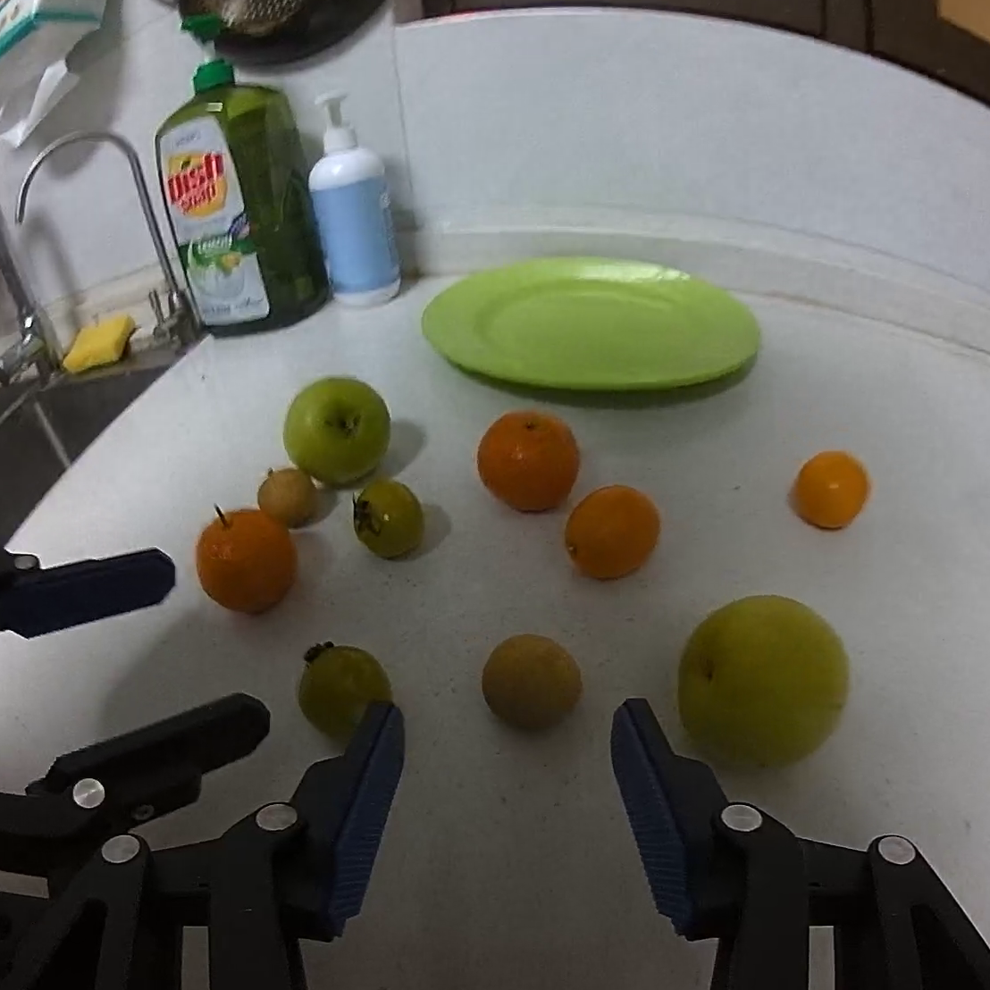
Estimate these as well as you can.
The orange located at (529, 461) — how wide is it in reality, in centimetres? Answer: 4.1 cm.
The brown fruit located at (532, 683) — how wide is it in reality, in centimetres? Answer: 2.9 cm.
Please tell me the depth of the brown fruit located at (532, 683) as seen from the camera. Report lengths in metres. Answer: 0.152 m.
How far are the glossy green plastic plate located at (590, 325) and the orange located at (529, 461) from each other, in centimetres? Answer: 18.6 cm.
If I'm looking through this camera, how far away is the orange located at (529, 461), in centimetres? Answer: 20.8 cm.
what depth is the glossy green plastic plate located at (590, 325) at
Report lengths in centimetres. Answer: 34.2 cm.
